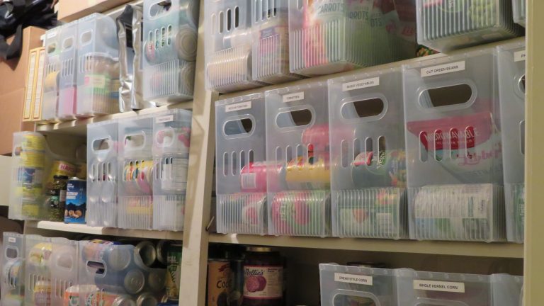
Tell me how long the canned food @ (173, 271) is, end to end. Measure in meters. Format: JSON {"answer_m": 0.10}
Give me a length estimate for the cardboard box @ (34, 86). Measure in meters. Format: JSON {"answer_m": 0.17}
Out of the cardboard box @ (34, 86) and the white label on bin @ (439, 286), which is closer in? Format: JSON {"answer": "white label on bin"}
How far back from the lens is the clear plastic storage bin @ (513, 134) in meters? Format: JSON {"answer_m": 1.14}
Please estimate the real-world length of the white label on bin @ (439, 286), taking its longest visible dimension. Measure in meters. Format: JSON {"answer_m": 0.07}
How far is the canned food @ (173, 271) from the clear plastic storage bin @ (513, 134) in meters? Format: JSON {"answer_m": 0.74}
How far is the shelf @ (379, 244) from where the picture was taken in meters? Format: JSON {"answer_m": 1.28}
